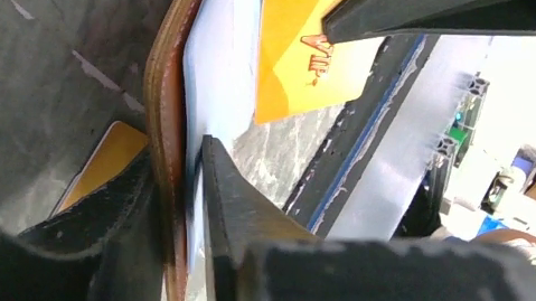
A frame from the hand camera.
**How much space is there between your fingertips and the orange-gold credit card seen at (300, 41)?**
about 65 mm

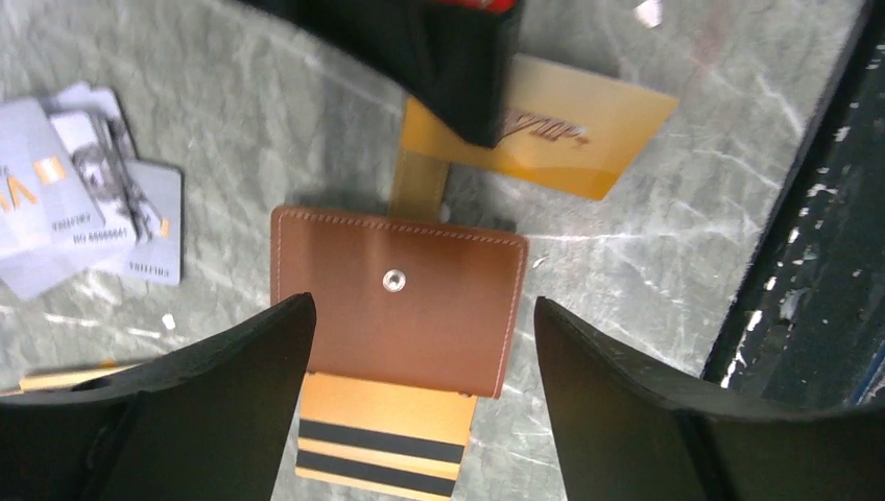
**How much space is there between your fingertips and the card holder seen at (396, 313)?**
about 45 mm

